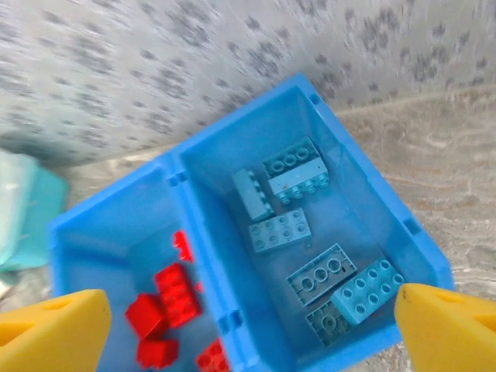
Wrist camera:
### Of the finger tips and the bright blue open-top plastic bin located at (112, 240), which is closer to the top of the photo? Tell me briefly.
The bright blue open-top plastic bin located at (112, 240) is nearer the top of the photo than the finger tips.

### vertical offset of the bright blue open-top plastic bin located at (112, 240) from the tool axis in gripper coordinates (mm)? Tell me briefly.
Move 146 mm down.

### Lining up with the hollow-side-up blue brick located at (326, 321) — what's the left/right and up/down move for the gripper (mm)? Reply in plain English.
72 mm right and 164 mm down to line up with the hollow-side-up blue brick located at (326, 321).

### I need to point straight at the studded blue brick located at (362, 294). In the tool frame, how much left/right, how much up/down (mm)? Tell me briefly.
Shift 100 mm right and 130 mm down.

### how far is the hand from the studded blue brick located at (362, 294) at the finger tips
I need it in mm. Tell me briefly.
Approximately 210 mm.

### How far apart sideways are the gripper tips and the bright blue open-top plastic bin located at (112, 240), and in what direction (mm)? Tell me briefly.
167 mm left, more or less.

